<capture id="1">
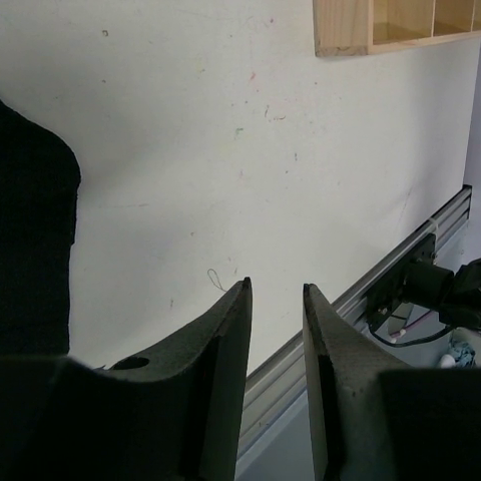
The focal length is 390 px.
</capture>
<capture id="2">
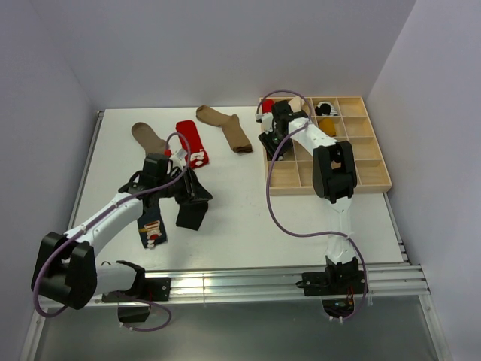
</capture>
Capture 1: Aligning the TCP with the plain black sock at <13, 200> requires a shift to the left.
